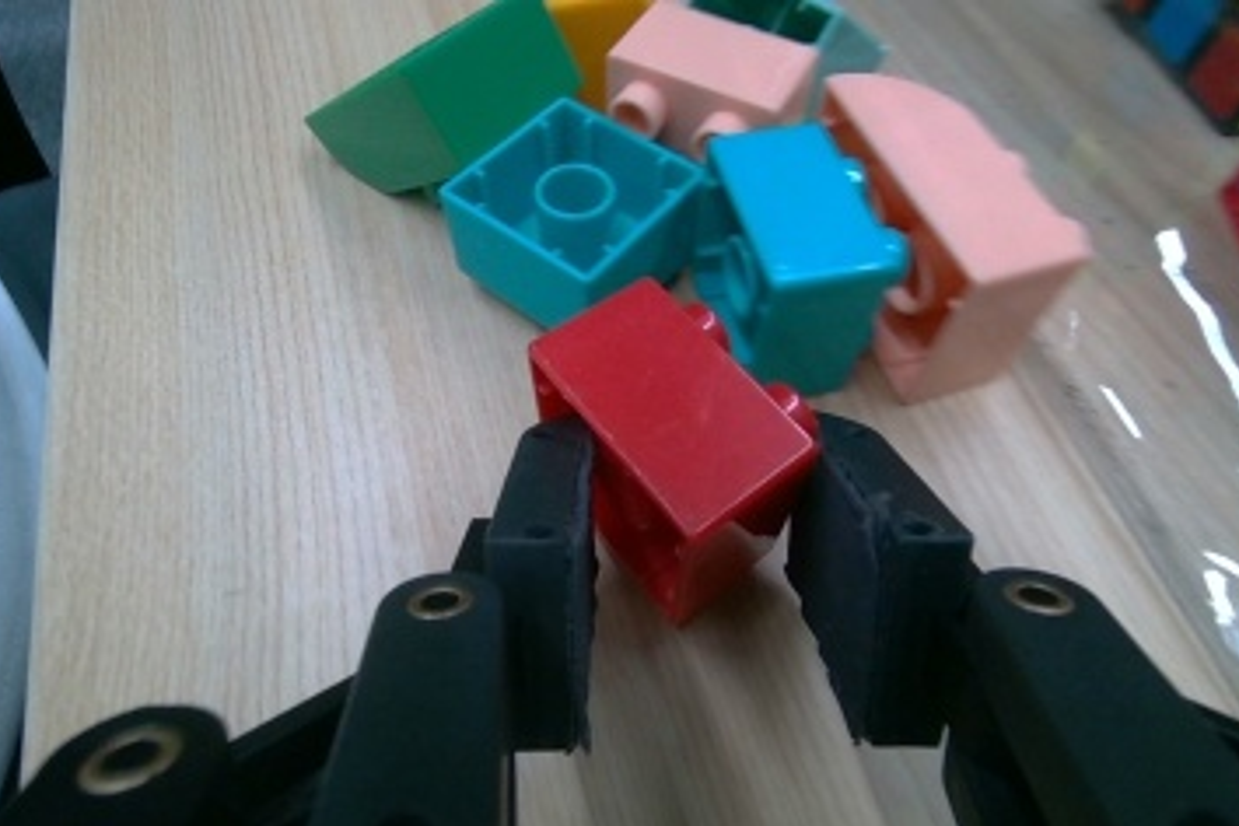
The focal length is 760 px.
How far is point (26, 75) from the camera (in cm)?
94.6
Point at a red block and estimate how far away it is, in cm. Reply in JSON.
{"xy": [708, 449], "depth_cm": 8.0}
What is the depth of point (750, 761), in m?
0.102
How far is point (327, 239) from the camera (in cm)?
14.8
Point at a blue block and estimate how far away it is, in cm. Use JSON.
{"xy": [568, 208], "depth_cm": 13.1}
